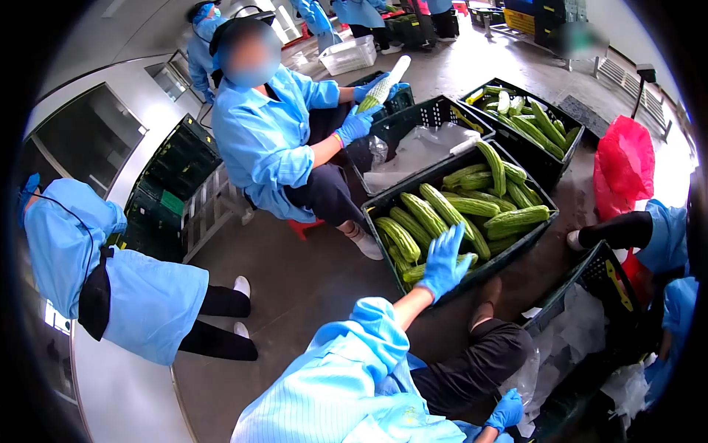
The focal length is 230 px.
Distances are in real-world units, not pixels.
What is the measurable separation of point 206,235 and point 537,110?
7.192 feet

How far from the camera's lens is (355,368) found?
0.242m

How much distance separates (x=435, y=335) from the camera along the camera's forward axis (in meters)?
0.680

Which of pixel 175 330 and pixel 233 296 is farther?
pixel 233 296

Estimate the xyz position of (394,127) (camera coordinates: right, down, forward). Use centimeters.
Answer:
(17.8, -48.7, 107.0)

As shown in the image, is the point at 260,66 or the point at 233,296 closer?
the point at 260,66

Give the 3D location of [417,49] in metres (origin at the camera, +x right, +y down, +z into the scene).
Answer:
(0.675, -2.021, 2.004)

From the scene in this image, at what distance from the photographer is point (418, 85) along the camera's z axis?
159.9cm

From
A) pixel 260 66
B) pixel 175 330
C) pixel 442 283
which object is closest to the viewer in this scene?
pixel 442 283

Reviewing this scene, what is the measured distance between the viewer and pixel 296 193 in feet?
2.268

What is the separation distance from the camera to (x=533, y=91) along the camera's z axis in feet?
3.878

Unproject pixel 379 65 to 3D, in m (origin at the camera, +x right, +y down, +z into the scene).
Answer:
(0.229, -1.797, 2.113)

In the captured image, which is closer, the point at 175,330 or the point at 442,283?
the point at 442,283

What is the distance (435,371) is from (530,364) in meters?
0.396

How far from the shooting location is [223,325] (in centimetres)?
100.6

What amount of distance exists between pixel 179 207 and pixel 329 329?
2290 mm

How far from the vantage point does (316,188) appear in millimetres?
630

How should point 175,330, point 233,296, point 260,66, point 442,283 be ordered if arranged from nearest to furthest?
point 442,283, point 260,66, point 175,330, point 233,296

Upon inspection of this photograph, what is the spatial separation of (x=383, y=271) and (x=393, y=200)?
34.5 centimetres

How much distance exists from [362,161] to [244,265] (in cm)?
103.4

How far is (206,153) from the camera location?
68.79 inches

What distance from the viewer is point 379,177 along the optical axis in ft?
3.590

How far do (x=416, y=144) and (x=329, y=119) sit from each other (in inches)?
19.31
